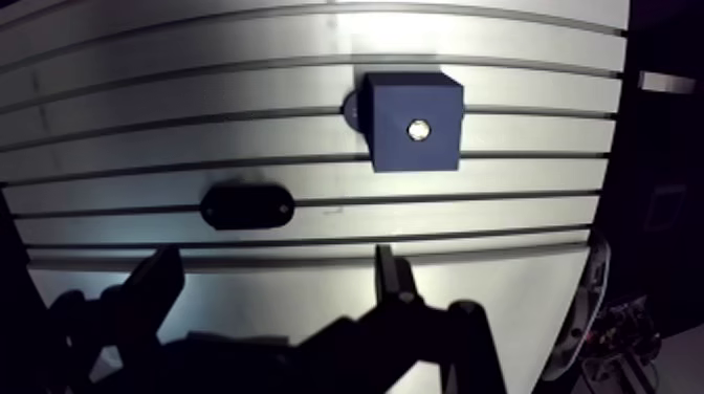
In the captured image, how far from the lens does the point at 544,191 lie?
43.8 cm

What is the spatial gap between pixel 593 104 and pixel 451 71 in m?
0.18

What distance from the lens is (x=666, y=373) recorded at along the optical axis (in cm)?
177.7

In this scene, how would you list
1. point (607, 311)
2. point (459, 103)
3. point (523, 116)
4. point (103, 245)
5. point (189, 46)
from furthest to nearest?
point (607, 311), point (103, 245), point (523, 116), point (189, 46), point (459, 103)

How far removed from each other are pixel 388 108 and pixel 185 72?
20.6cm

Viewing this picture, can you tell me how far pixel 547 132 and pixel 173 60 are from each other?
39.8 cm

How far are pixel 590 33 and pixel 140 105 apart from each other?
0.48 m

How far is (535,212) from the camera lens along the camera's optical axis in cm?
44.6

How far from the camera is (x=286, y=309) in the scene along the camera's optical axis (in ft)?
1.59

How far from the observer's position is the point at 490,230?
1.499 feet

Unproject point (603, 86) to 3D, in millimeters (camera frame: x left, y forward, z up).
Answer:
(-289, 371, 137)

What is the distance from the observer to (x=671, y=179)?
1.55 meters

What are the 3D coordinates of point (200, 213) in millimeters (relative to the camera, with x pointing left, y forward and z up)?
(165, 431, -6)

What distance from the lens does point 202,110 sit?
374 millimetres

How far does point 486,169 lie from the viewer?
0.42m

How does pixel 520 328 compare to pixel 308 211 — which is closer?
pixel 308 211

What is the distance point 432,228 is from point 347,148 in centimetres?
13.7

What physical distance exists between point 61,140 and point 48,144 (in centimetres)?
2.1

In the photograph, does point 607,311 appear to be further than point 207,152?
Yes

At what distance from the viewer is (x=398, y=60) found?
0.36 metres

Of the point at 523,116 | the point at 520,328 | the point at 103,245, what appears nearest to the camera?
the point at 523,116

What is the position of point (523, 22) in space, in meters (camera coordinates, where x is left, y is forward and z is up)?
(-0.174, 0.340, 0.184)

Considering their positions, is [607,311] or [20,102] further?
[607,311]
